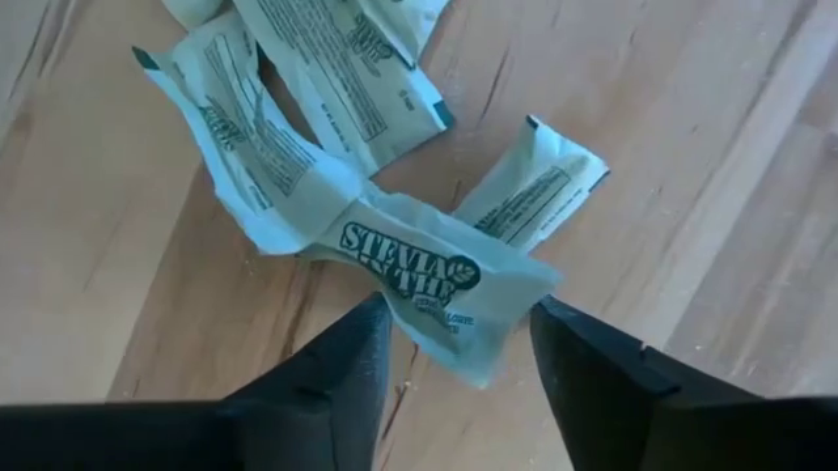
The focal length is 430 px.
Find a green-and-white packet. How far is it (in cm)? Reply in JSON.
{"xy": [307, 207], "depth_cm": 9.5}
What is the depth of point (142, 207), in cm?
11.1
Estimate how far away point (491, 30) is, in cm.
10.5
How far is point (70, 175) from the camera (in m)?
0.111
